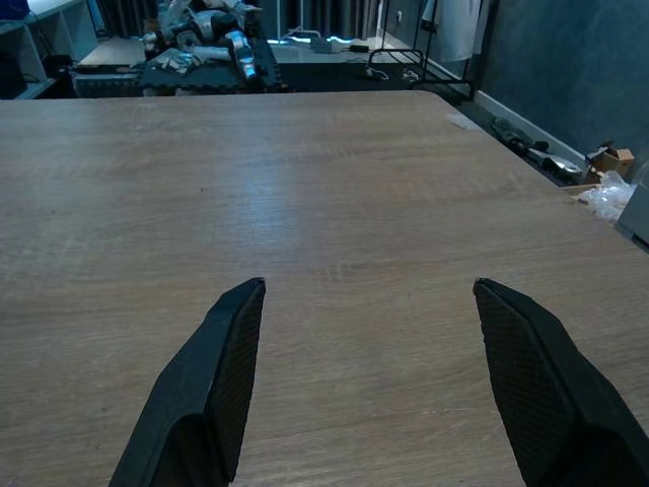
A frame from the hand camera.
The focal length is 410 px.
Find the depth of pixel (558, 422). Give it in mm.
It's 68 mm away.

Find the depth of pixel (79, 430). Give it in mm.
It's 174 mm away.

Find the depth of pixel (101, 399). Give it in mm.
It's 186 mm away.

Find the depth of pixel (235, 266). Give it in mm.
It's 261 mm away.

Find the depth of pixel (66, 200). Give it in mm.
It's 321 mm away.

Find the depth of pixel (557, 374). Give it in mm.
It's 71 mm away.

